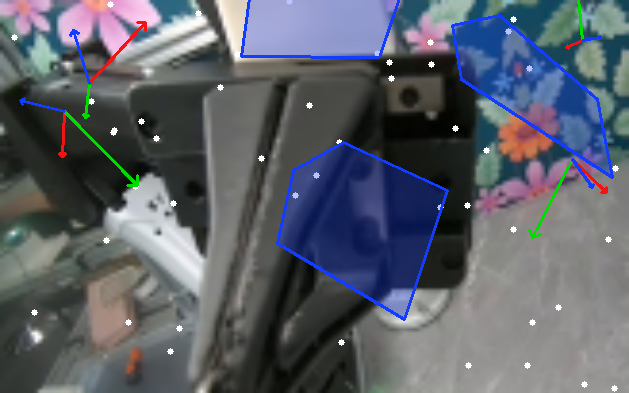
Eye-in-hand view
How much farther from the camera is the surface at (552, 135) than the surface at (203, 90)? 59.7 cm
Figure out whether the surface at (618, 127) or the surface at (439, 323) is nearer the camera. The surface at (439, 323)
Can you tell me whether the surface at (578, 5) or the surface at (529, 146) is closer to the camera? The surface at (578, 5)
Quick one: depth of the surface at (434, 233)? 14.7 cm
